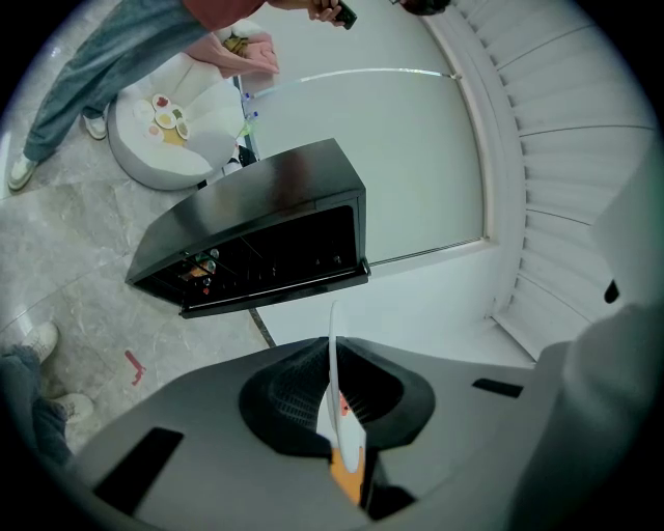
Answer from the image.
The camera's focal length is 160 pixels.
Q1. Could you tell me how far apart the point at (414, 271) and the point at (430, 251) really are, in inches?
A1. About 14.1 inches, straight-line.

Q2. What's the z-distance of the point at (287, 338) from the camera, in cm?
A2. It's 140.8 centimeters away.

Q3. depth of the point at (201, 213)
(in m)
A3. Somewhere near 0.383 meters.

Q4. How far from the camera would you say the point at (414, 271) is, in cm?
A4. About 119.2 centimeters from the camera.

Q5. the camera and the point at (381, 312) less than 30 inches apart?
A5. No

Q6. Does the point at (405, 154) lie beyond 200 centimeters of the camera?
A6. No

